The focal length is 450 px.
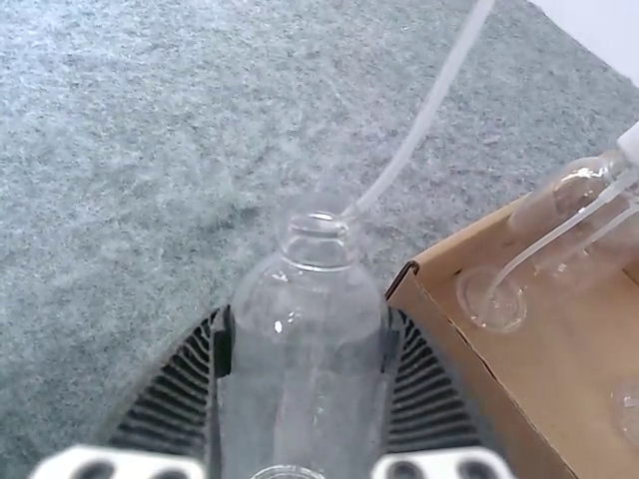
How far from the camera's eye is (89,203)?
256 millimetres

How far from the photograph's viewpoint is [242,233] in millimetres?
269

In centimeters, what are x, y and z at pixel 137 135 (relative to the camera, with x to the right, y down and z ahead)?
(-12.3, -6.8, 29.0)

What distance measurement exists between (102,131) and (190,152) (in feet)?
0.179

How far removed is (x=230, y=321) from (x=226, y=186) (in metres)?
0.172

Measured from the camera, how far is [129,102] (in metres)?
0.303

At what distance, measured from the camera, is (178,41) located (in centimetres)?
34.8

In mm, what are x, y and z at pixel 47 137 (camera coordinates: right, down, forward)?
(-170, -62, 273)

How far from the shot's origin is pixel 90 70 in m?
0.311

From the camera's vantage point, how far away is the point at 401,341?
11.6 cm

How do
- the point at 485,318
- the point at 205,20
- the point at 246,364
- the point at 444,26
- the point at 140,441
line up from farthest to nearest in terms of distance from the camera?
the point at 444,26, the point at 205,20, the point at 485,318, the point at 246,364, the point at 140,441

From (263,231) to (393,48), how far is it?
0.241 m

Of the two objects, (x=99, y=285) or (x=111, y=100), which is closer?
(x=99, y=285)

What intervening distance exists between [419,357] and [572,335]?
0.230 meters

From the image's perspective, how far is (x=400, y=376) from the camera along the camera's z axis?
104 mm

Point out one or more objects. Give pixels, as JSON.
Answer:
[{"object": "open bottle", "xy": [300, 378]}]

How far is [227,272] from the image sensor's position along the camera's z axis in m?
0.253

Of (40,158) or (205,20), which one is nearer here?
(40,158)
